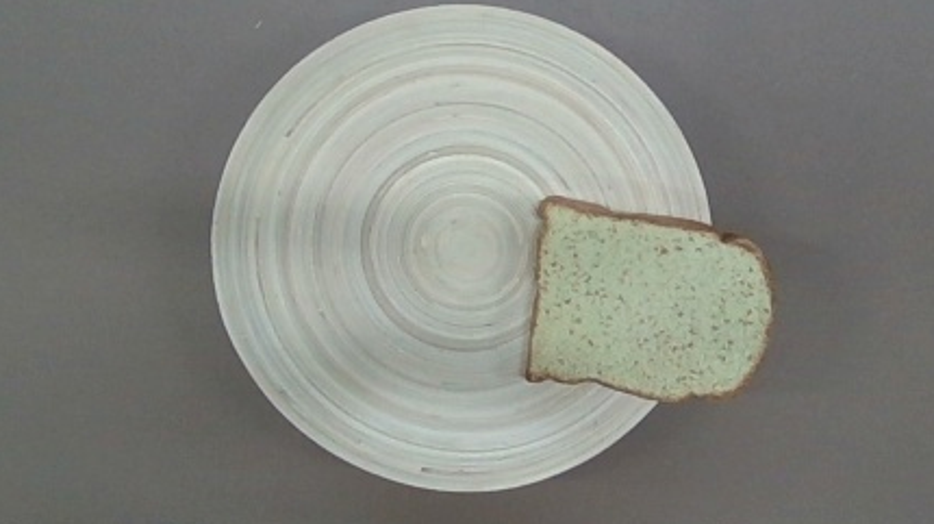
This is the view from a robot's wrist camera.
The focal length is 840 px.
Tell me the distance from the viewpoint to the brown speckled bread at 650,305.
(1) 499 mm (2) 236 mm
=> 1
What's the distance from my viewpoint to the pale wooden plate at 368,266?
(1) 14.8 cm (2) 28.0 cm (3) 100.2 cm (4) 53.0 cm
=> 4
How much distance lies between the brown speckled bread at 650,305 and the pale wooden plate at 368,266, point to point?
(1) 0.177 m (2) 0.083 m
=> 1
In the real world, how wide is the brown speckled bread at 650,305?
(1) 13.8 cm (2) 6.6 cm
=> 1
